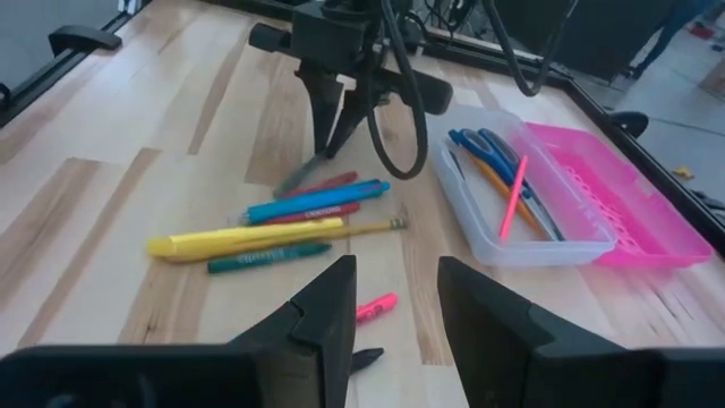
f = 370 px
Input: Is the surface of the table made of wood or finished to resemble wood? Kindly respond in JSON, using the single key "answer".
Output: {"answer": "yes"}
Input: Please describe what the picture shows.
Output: The picture shows a wooden tabletop on which a robotic gripper is positioned near an assortment of writing and drawing implements, with a translucent container and a pink container to the right.
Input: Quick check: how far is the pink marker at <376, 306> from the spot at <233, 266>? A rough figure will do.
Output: Around 0.10 m.
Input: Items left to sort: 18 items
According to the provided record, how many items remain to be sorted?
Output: There are 18 items left to sort.
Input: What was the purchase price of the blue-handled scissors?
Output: The photo cannot show that.
